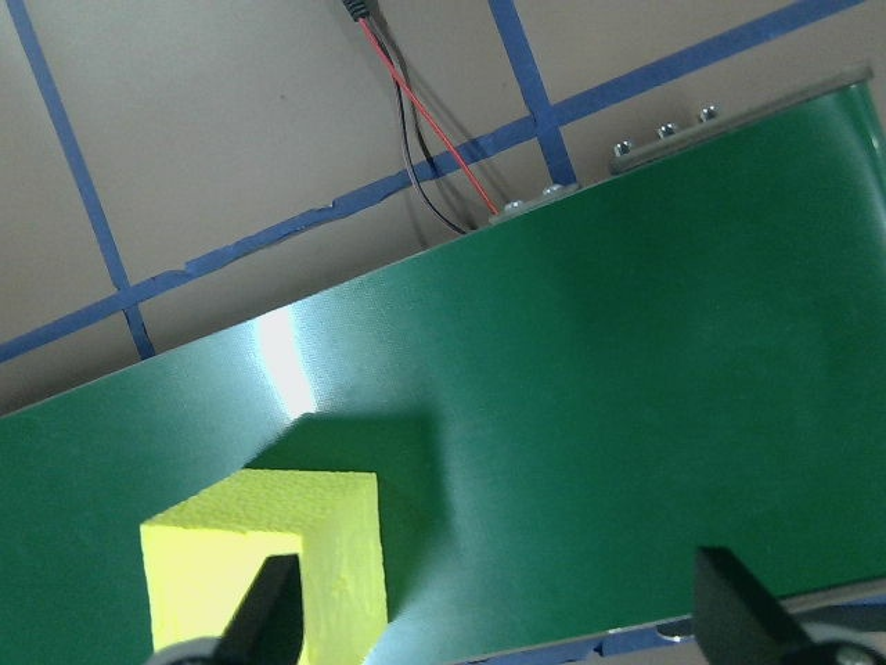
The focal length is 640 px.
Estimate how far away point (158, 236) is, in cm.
33.3
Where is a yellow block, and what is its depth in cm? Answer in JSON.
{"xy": [208, 546], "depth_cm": 20.1}
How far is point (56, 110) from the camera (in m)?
0.339
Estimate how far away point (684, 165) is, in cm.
20.2
